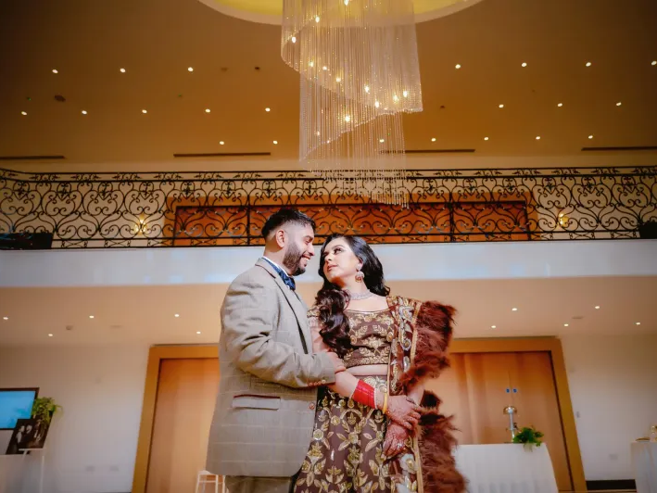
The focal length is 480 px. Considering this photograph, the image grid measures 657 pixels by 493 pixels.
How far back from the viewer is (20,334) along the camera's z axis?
30.9 feet

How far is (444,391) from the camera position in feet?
32.7

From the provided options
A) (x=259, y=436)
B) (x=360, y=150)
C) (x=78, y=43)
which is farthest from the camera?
(x=78, y=43)

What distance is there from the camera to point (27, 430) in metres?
9.02

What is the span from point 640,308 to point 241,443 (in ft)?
28.4

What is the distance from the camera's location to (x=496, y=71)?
327 inches

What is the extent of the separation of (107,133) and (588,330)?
10737 millimetres

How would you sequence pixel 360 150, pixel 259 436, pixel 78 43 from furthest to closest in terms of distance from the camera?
pixel 78 43, pixel 360 150, pixel 259 436

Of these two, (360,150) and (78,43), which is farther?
(78,43)

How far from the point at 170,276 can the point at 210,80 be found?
3699mm

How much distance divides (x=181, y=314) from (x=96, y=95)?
14.1 ft

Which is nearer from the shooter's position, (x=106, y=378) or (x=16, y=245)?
(x=16, y=245)

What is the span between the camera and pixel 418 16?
7.19m

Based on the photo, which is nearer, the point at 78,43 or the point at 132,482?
the point at 78,43

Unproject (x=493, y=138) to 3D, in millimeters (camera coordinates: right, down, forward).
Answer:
(3606, -2357, 10350)

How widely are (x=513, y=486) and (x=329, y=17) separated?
5516 millimetres

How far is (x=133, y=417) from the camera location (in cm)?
981

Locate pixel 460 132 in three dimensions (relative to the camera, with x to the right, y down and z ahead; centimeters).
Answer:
(282, -243, 1016)

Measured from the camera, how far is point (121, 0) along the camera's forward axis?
272 inches

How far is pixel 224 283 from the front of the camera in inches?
275

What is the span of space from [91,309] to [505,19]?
25.9 feet

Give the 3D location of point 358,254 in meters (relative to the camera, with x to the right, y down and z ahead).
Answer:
(0.14, 0.04, 2.25)

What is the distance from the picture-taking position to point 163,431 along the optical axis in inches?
385
